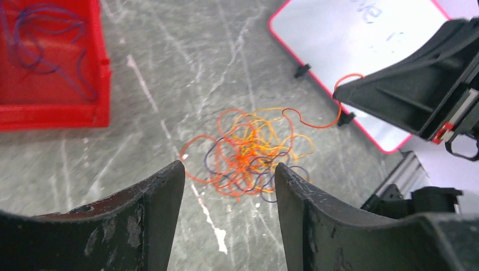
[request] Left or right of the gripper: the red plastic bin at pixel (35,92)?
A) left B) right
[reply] A)
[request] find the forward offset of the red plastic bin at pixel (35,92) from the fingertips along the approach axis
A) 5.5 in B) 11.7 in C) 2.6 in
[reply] A)
